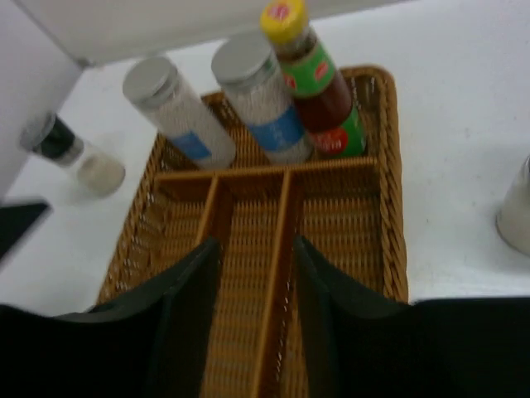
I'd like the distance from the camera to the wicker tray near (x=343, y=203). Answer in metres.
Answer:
0.341
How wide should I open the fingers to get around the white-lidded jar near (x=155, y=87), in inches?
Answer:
2.2
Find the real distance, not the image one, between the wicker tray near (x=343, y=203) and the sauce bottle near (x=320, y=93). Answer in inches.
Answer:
5.0
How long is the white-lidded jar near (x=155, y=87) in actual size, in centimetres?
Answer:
15.6
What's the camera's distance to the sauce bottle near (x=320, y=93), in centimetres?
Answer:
25.8
